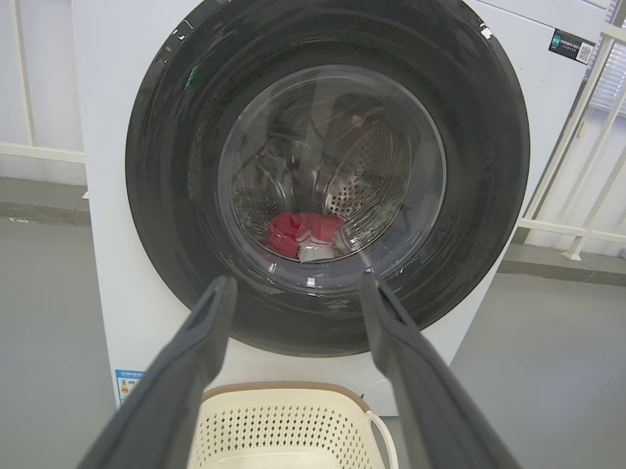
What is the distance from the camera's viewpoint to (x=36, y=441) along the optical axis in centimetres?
47.6

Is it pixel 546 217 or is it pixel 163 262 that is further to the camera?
pixel 546 217

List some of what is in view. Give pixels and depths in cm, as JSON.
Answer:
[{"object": "drum", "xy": [366, 176], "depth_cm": 48.2}]

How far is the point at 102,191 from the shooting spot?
1.175 feet

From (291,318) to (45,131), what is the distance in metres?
1.01

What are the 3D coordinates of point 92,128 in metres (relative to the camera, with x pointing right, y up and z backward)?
(-0.236, 0.113, -0.328)

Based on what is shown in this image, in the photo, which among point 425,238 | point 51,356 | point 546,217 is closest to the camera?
point 425,238

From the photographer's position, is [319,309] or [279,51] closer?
[279,51]

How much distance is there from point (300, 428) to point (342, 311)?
24.9 centimetres

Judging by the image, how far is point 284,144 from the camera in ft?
1.43

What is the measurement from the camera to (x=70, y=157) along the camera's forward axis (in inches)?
37.04

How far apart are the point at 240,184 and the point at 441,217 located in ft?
0.89

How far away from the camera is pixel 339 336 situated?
455 millimetres

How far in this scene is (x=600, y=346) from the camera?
0.99 metres

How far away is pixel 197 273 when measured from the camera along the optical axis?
0.39 metres

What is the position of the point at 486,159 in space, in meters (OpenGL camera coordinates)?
(0.207, 0.089, -0.380)

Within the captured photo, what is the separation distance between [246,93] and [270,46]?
0.179ft

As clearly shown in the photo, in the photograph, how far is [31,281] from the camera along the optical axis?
2.502 feet
